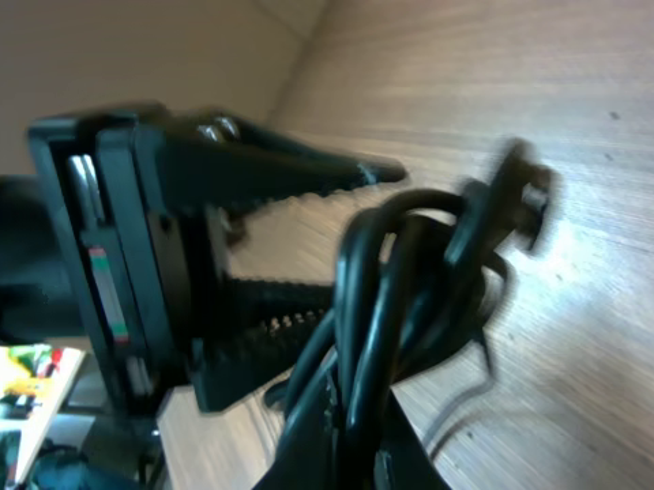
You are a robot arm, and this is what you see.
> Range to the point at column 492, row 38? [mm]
The depth is 418 mm.
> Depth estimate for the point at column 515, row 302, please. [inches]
The camera is 12.1 in from the point at column 515, row 302.
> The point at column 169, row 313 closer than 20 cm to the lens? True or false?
true
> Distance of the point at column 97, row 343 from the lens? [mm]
139 mm or so.
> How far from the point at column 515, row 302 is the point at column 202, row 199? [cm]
My estimate is 25.4 cm.
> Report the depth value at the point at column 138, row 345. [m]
Roughly 0.139 m from the viewpoint.
